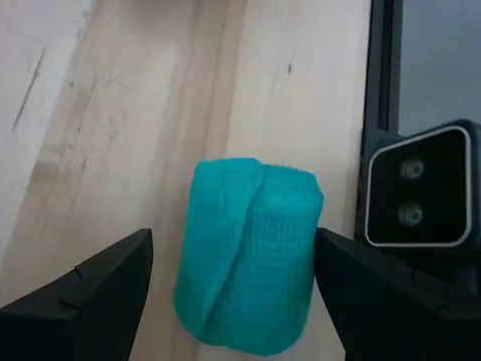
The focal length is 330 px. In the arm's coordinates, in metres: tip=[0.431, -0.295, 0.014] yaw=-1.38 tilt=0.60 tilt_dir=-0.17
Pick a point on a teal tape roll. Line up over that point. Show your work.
Teal tape roll: at (245, 276)
Going straight down, the gripper lands at: (234, 240)
Offset right in the image ≈ -0.001 m
Offset up in the image ≈ -0.011 m
Image right, in the arm's axes = (cos(yaw), sin(yaw)) = (cos(-1.38), sin(-1.38)) = (0.190, -0.982)
Image up, in the arm's axes = (-sin(yaw), cos(yaw)) = (0.982, 0.190)
Move = offset right × image right + offset up × image up = -0.001 × (0.190, -0.982) + (-0.011) × (0.982, 0.190) = (-0.011, -0.001) m
New position = tip + move = (0.431, -0.295) + (-0.011, -0.001) = (0.420, -0.296) m
Distance to move = √((-0.011)² + (-0.001)²) = 0.011 m
Already lined up (within 0.02 m)? 0.011 < 0.02, so yes
